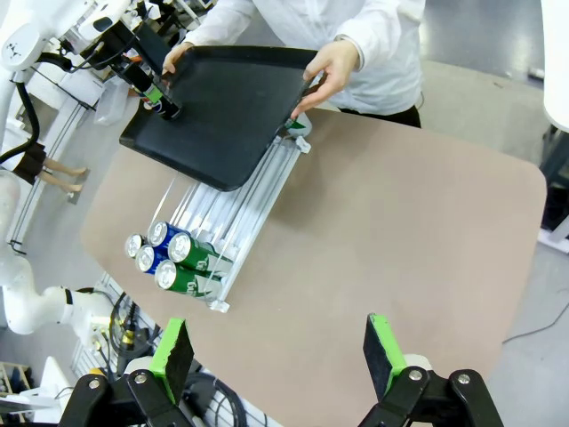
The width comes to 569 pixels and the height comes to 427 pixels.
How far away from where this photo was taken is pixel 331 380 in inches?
19.21

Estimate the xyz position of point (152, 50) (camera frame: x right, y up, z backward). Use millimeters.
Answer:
(-1042, 1350, -2150)

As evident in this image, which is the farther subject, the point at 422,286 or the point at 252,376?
the point at 252,376

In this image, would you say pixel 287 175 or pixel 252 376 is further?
pixel 287 175

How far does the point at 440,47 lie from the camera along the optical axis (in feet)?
5.275

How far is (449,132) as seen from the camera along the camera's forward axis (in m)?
1.437

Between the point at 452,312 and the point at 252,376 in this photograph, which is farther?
the point at 252,376

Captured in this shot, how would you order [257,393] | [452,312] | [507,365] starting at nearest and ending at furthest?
[452,312] → [257,393] → [507,365]

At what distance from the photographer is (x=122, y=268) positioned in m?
0.803

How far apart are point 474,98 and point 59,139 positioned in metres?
4.464

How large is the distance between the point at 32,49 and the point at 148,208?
535 mm

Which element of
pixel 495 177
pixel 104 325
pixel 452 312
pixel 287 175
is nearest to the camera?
pixel 452 312

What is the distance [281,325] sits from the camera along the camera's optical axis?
558 millimetres

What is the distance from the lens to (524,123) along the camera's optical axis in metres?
1.267

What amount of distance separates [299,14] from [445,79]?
1.360 m

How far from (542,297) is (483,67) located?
50.04 inches

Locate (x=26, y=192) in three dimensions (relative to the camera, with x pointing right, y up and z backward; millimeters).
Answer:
(-3457, 395, -3327)

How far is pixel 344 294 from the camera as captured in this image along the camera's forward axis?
1.734ft

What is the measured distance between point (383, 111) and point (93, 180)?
9.514 ft

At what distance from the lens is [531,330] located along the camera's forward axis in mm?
1025

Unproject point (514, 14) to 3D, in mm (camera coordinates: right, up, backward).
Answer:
(1539, 1392, -1437)

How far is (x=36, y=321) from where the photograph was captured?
2.201ft

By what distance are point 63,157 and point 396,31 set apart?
4.274 meters
